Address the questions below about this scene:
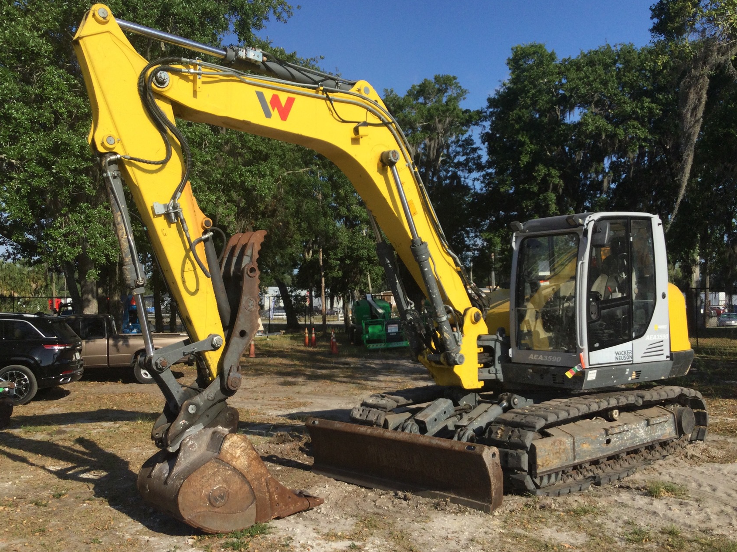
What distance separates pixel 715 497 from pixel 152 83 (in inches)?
258

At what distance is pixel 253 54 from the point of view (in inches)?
247

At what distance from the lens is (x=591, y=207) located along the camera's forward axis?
26.9 meters

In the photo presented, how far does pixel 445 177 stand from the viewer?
35351 millimetres

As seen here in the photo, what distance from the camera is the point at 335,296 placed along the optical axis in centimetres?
3771

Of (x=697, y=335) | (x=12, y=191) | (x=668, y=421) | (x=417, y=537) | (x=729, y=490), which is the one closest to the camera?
(x=417, y=537)

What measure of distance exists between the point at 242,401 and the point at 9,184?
7036mm

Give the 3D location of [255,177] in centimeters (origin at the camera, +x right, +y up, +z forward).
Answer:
(-322, 282, 1910)

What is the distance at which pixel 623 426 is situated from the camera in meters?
7.29

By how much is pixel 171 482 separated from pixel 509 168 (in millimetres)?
24237

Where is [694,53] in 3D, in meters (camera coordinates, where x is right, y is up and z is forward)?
(7.14, 4.87, 14.55)

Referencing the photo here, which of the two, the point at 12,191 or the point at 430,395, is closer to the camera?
the point at 430,395

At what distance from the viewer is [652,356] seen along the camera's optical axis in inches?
302

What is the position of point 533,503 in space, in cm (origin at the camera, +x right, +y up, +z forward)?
(155, -214, 629)

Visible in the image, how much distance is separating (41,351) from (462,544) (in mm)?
10379

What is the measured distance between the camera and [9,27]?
14.9 m

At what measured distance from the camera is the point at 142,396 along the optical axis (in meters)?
13.5

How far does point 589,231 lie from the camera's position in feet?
23.3

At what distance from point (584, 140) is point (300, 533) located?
77.4ft

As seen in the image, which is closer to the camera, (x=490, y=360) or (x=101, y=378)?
(x=490, y=360)

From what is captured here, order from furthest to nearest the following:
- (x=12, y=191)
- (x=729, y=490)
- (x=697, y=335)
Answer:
1. (x=697, y=335)
2. (x=12, y=191)
3. (x=729, y=490)

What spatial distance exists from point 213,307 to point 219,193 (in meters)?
13.1

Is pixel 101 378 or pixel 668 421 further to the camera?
pixel 101 378
